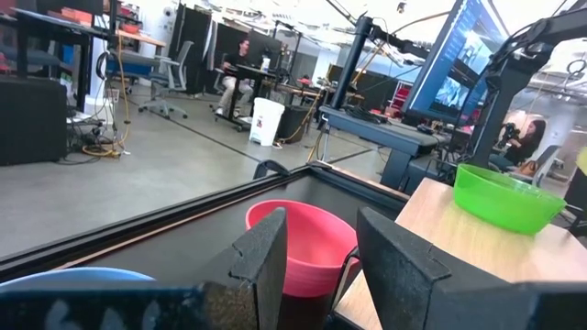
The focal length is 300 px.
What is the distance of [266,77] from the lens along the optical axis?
4458 millimetres

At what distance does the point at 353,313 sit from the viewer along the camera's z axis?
163mm

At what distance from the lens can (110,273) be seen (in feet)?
0.717

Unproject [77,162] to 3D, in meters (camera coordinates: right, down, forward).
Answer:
(-1.718, -0.043, 2.311)

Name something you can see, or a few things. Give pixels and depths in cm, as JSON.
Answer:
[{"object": "red bowl", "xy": [303, 242], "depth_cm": 42.7}]

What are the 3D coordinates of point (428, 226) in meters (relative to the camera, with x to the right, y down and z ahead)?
(0.137, 0.061, 0.306)

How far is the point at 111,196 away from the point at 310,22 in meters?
4.181

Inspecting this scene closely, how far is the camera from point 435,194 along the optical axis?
0.420 meters

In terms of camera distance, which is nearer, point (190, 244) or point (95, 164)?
point (190, 244)

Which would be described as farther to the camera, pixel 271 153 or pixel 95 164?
pixel 271 153

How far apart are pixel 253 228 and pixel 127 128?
3.787 m

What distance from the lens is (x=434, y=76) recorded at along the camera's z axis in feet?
2.944

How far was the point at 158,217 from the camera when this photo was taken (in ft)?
1.356

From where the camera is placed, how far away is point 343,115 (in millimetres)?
1158

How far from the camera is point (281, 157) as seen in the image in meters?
3.843

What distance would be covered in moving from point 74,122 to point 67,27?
79.7 cm

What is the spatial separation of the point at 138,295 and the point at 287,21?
18.383 ft

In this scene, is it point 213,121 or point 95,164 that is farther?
point 213,121
